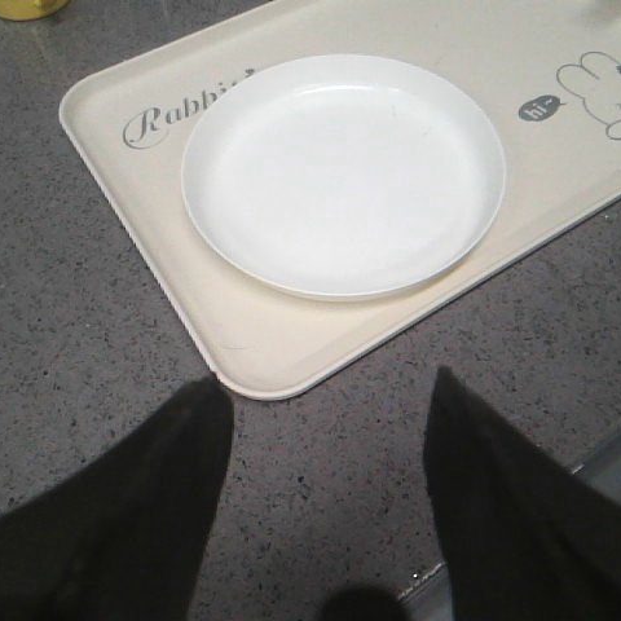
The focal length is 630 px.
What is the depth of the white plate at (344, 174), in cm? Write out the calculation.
Actual size ≈ 18.1 cm
Edge pixels: (183, 177), (503, 177)
Apparent size = 503 - 183 = 320 px
Distance from the camera = focal length * actual size / apparent size = 630 * 18.1 / 320 = 35.6 cm
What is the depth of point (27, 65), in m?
0.447
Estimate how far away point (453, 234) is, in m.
0.348
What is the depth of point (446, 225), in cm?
35.3
